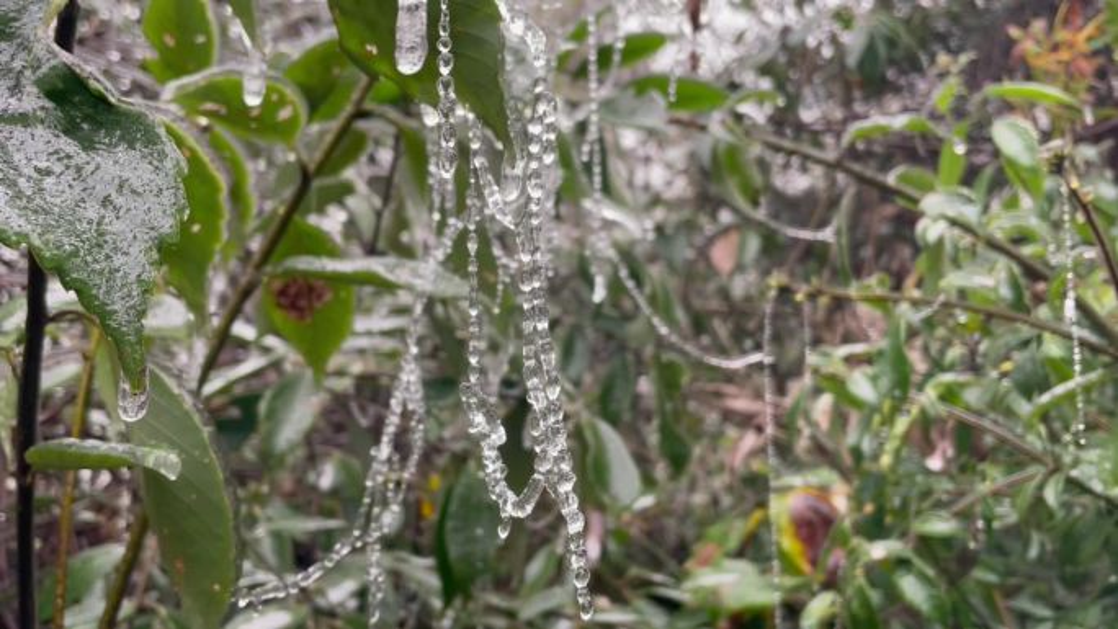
How far should the jaws open to grab the thin branch at [281, 227]?
0.005 m
Let me check the distance from the narrow pointed leaf at [102, 456] to the thin branch at [281, 227].
A) 0.044 m B) 0.086 m C) 0.022 m D) 0.167 m
D
Say which is more distant from the camera: the green leaf at [375, 273] or the narrow pointed leaf at [102, 456].
A) the narrow pointed leaf B) the green leaf
B
Give the true size of the narrow pointed leaf at [102, 456] along its longest axis.
A) 0.044 m B) 0.076 m
A
How long does the green leaf at [375, 273] measure from end to end?
A) 0.036 m B) 0.010 m C) 0.070 m D) 0.019 m
C
